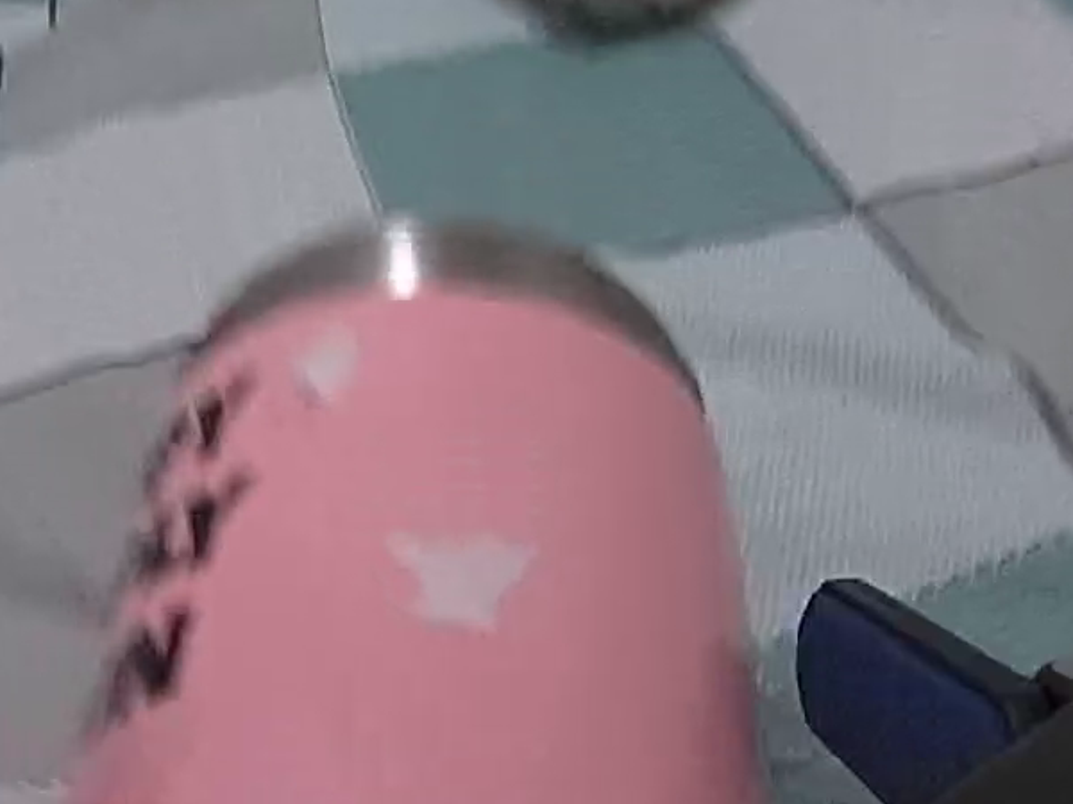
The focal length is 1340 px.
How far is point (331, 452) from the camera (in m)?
0.140
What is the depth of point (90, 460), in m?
0.249
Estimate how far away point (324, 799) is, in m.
0.104
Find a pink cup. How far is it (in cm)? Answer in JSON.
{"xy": [428, 672], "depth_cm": 11.6}
